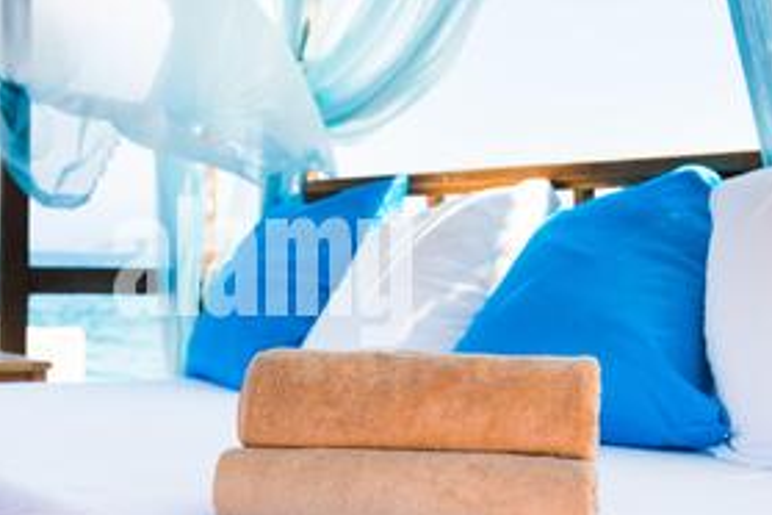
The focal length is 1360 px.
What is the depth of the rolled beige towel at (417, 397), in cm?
128.7
